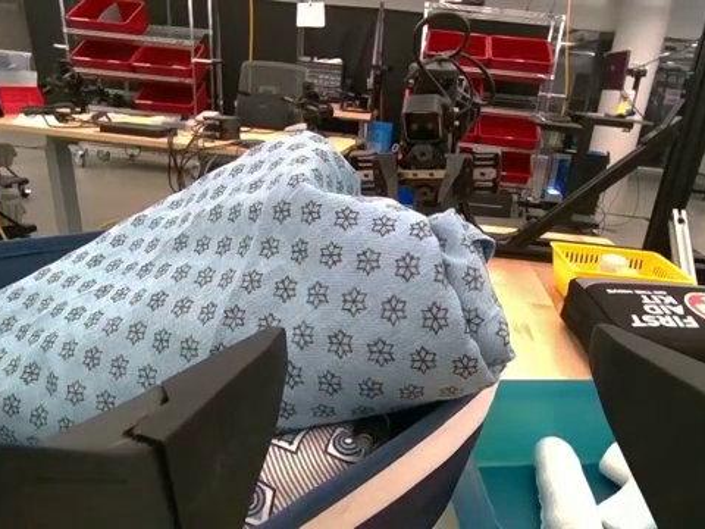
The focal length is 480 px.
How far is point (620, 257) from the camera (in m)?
0.60
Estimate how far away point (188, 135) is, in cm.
202.9
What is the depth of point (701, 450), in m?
0.07
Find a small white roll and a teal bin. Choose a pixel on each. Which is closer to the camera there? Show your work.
Small white roll: at (567, 500), depth ≈ 27.6 cm
Teal bin: at (541, 409), depth ≈ 33.2 cm
Comparison: 27.6 < 33.2
Closer: small white roll
